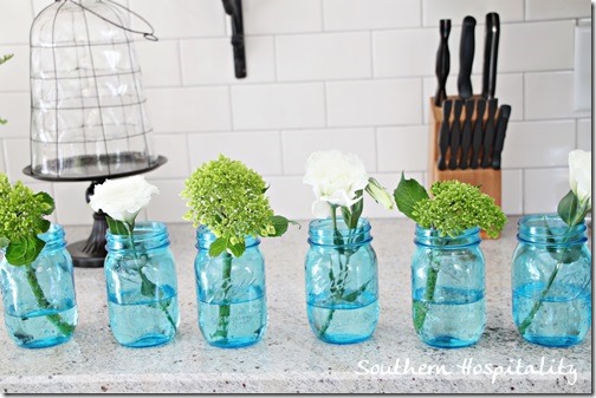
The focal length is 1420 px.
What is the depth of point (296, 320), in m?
1.65
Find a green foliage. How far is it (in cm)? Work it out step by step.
Location: (451, 208)
Edge pixels: (395, 196), (506, 219)
Apparent size = √((506 − 395)² + (219 − 196)²) = 113 px
True size ≈ 11.9 cm
Distance from the camera = focal length × true size / apparent size = 1420 × 11.9 / 113 = 149.5 cm
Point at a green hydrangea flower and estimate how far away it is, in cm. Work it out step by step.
Location: (231, 204)
Edge pixels: (194, 171), (279, 235)
Apparent size = √((279 − 194)² + (235 − 171)²) = 106 px
True size ≈ 11.2 cm
Distance from the camera = focal length × true size / apparent size = 1420 × 11.2 / 106 = 150.0 cm
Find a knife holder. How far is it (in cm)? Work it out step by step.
Location: (467, 174)
Edge pixels: (431, 98), (486, 237)
Apparent size = √((486 − 431)² + (237 − 98)²) = 149 px
True size ≈ 20.3 cm
Distance from the camera = focal length × true size / apparent size = 1420 × 20.3 / 149 = 193.5 cm
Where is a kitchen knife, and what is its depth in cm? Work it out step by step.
Location: (442, 62)
Edge pixels: (440, 105), (445, 19)
Apparent size = √((445 − 440)² + (105 − 19)²) = 86 px
True size ≈ 11.9 cm
Distance from the camera = focal length × true size / apparent size = 1420 × 11.9 / 86 = 196.5 cm
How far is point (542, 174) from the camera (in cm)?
205.9
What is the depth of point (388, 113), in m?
2.05
